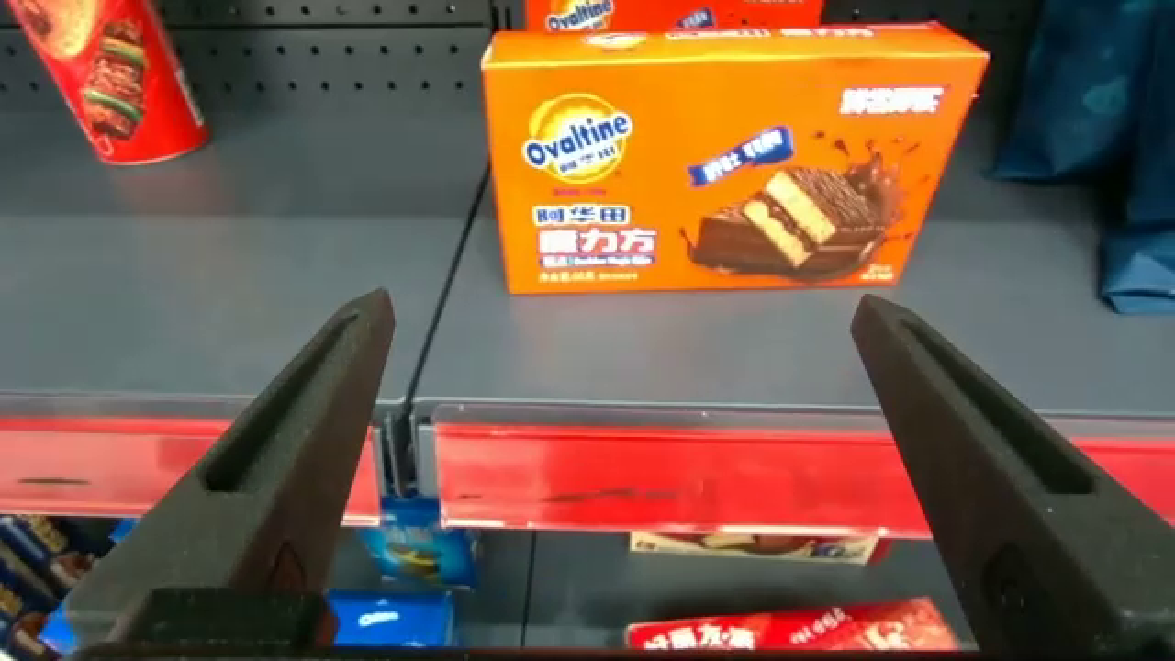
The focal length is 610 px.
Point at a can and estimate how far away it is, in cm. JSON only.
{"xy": [120, 74], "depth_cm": 35.2}
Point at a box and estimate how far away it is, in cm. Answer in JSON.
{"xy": [724, 156], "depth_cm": 23.1}
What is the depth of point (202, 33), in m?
0.428
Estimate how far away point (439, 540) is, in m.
0.547
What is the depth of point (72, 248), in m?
0.310
